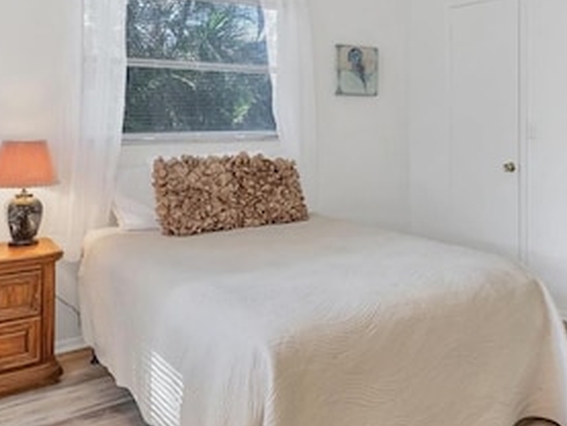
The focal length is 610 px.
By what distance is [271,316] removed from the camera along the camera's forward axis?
1.91 metres

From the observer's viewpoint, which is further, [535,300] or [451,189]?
[451,189]

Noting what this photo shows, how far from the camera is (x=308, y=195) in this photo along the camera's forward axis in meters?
4.19

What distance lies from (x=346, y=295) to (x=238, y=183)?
1541mm

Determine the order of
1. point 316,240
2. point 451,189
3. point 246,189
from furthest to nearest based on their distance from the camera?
1. point 451,189
2. point 246,189
3. point 316,240

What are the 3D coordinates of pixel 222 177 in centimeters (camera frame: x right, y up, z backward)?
(-31, 21, -342)

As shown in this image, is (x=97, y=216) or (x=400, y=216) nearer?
(x=97, y=216)

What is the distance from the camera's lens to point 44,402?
2.98 metres

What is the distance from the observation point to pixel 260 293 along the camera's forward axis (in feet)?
6.94

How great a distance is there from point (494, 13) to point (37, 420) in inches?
134

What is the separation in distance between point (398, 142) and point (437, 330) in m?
2.79

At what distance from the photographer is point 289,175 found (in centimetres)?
364

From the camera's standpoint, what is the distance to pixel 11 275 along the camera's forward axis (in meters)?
3.02

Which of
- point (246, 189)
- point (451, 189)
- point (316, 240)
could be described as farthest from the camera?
point (451, 189)

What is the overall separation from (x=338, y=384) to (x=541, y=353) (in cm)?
97

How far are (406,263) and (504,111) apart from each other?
6.46ft

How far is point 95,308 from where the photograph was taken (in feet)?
10.2

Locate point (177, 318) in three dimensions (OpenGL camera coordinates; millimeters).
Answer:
(-343, -347, -2206)

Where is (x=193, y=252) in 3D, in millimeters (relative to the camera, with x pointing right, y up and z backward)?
(-372, -162, -2789)

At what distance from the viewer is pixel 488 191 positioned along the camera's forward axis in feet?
13.4

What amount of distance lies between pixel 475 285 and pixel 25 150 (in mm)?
2183

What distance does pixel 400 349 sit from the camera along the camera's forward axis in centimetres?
199
